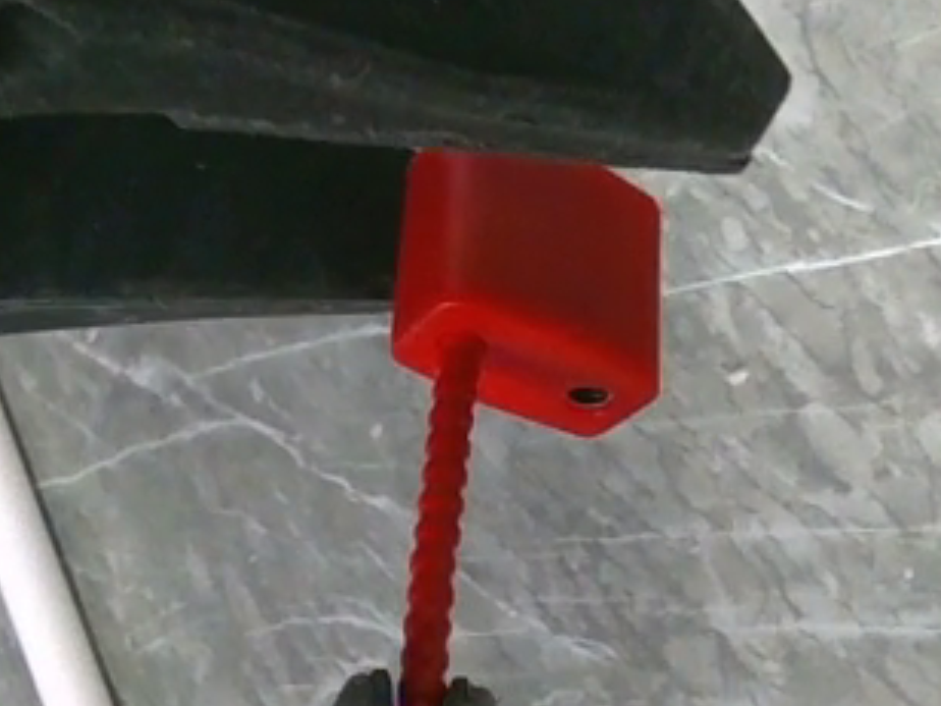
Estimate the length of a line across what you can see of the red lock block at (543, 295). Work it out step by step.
Physical size ≈ 3.3 cm
Edges: (399, 282), (658, 306)
Size in the image = √((658 - 399)² + (306 - 282)²) = 260 px
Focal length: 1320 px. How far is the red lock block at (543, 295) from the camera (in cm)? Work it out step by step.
Distance = focal length × physical size / size in the image = 1320 × 3.3 / 260 = 16.8 cm
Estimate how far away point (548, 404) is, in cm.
17.1
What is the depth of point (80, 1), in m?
0.087
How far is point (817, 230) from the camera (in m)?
0.371
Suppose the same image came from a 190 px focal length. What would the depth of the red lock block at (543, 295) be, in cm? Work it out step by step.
Distance = focal length × physical size / size in the image = 190 × 3.3 / 260 = 2.4 cm
